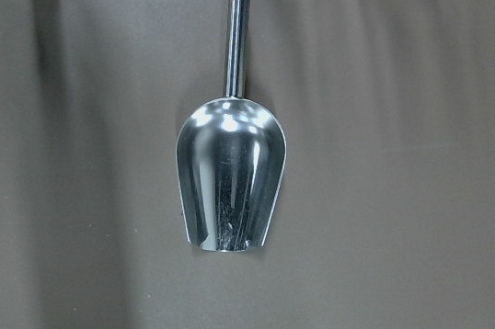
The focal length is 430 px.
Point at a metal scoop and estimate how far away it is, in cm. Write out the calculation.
Location: (232, 142)
Endpoints: (189, 118), (274, 118)
Size in the image = 274 − 189 = 85 px
Actual size ≈ 7.4 cm
Depth = focal length × actual size ÷ size in the image = 430 × 7.4 ÷ 85 = 37.4 cm
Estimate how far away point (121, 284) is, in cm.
40.4
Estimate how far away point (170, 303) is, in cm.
40.6
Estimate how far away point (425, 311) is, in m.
0.419
